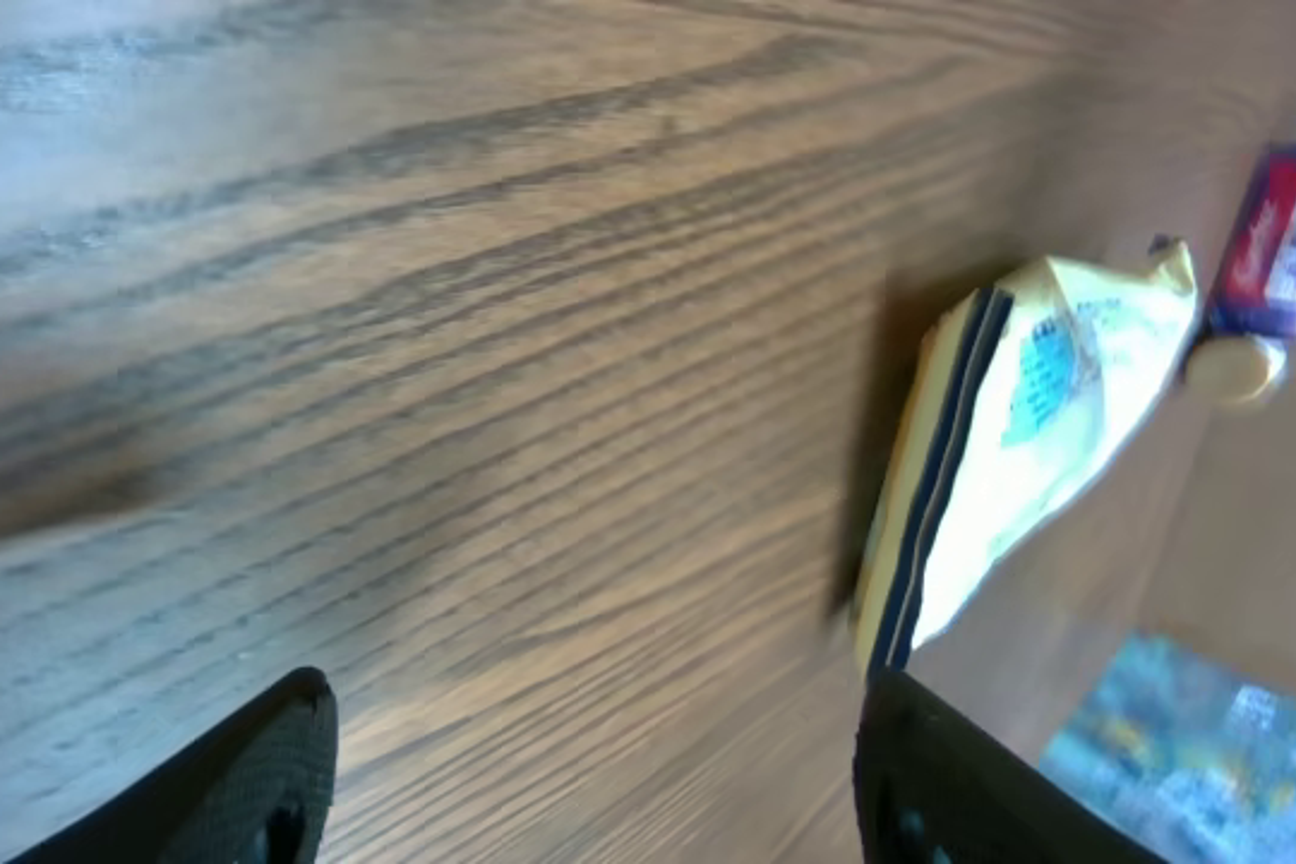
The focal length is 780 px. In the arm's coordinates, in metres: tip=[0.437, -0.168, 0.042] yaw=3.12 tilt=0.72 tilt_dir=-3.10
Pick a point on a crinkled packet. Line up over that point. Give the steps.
Crinkled packet: pixel (1050, 358)
Going straight down, the gripper lands at: (369, 535)
Gap right in the picture ≈ 0.222 m
Gap up in the picture ≈ -0.008 m, after correcting for the viewing angle (in raw pixels, the point is above the landing spot)
Picture right, in the arm's axes = (cos(yaw), sin(yaw)) = (cos(3.12), sin(3.12)) = (-1.000, 0.022)
Picture up, in the arm's axes = (-sin(yaw), cos(yaw)) = (-0.022, -1.000)
Move = gap right · picture right + gap up · picture up = 0.222 · (-1.000, 0.022) + (-0.008) · (-0.022, -1.000) = (-0.222, 0.013) m
New position = tip + move = (0.437, -0.168) + (-0.222, 0.013) = (0.215, -0.155) m
Length of the move = √((-0.222)² + 0.013²) = 0.222 m
Already lined up (within 0.02 m)? 0.222 ≥ 0.02, so no
